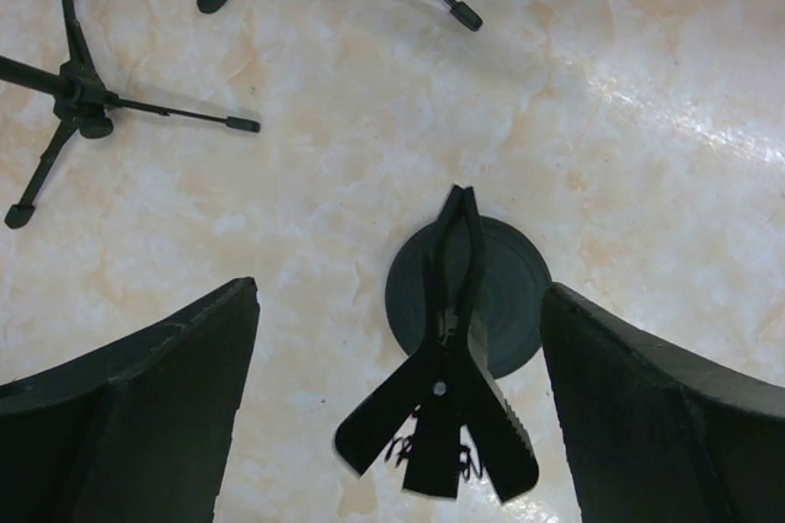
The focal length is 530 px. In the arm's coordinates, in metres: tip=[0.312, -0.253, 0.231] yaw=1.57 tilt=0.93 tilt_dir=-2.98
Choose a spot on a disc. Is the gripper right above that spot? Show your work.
Disc: pixel (517, 279)
Where the gripper would land: (460, 269)
Error right in the picture ~ 0.037 m
Error up in the picture ~ -0.007 m
Picture right, in the arm's axes = (cos(yaw), sin(yaw)) = (cos(1.57), sin(1.57)) = (0.001, 1.000)
Picture up, in the arm's axes = (-sin(yaw), cos(yaw)) = (-1.000, 0.001)
Move = error right * picture right + error up * picture up = 0.037 * (0.001, 1.000) + (-0.007) * (-1.000, 0.001) = (0.007, 0.037) m
Goal = tip + move = (0.312, -0.253) + (0.007, 0.037) = (0.319, -0.216) m
Length of the move = sqrt(0.007**2 + 0.037**2) = 0.038 m
Lined up (within 0.02 m)? 0.038 >= 0.02, so no
